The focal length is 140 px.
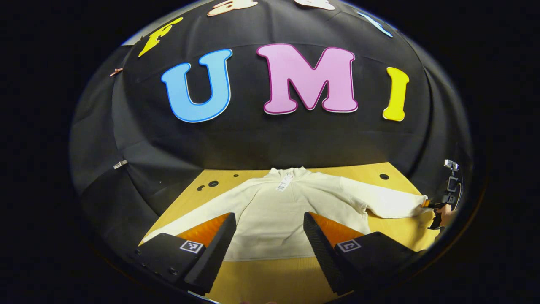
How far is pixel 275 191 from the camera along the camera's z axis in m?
0.519

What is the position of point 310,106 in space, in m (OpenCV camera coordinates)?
(0.145, -0.198, 0.432)

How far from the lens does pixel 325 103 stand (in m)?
0.418

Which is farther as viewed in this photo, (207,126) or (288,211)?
(207,126)

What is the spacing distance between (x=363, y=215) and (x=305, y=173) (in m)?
0.350

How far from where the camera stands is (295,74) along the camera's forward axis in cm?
36.6

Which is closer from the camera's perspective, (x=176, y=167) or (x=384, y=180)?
(x=384, y=180)

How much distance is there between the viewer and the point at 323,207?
0.380 m

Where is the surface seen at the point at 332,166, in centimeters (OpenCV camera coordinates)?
(31.6, 6.2, 62.4)

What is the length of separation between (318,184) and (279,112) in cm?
35.0

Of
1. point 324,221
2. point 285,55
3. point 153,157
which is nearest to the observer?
point 324,221

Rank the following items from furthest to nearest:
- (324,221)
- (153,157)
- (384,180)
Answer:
(153,157)
(384,180)
(324,221)

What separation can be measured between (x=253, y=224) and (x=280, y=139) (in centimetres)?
38.2

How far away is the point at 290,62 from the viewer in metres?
0.340

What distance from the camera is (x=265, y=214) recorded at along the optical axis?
1.335 feet

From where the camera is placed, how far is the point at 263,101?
443mm

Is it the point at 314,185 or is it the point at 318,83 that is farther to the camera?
the point at 314,185

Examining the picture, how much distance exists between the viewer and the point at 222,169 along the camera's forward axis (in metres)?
0.726

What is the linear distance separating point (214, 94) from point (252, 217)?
51.1cm

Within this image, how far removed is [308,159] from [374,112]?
15.61 inches

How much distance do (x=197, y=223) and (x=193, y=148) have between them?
0.417 m

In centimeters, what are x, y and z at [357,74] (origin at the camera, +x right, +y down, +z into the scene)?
(32.5, -33.6, 32.9)

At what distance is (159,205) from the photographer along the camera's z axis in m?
0.592
